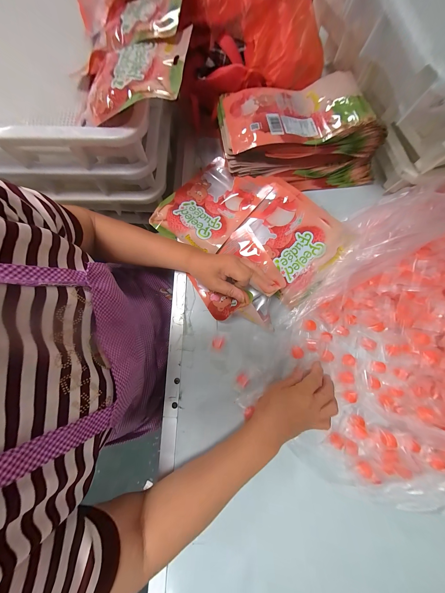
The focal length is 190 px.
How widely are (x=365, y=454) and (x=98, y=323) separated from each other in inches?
17.76

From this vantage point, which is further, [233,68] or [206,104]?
[206,104]

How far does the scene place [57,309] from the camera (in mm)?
191

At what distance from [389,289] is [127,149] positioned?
50.4cm

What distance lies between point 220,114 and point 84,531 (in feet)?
2.144

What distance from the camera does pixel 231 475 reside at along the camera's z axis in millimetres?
253

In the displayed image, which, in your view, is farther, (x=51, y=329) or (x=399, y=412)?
(x=399, y=412)

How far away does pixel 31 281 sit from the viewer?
0.170m

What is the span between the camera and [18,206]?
198 mm

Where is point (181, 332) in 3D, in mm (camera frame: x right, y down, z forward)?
(-76, 67, 357)

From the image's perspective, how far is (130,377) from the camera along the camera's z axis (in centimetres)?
24.9

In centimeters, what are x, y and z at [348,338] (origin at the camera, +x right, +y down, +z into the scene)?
(23.3, 7.7, 35.4)

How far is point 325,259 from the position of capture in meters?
0.342

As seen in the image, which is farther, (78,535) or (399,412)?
(399,412)

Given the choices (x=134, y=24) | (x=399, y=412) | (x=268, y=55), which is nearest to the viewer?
(x=134, y=24)

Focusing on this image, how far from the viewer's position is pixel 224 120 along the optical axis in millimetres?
382

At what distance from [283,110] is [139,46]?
9.87 inches

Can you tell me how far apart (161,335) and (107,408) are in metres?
0.170

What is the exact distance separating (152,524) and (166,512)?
0.018 meters

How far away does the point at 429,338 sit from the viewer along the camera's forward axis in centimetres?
32.0

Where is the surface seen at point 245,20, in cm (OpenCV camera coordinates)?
(4.1, -49.1, 33.9)

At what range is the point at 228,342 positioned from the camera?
0.348m

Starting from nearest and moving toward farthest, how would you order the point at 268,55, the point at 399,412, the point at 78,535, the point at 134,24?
the point at 78,535, the point at 134,24, the point at 399,412, the point at 268,55
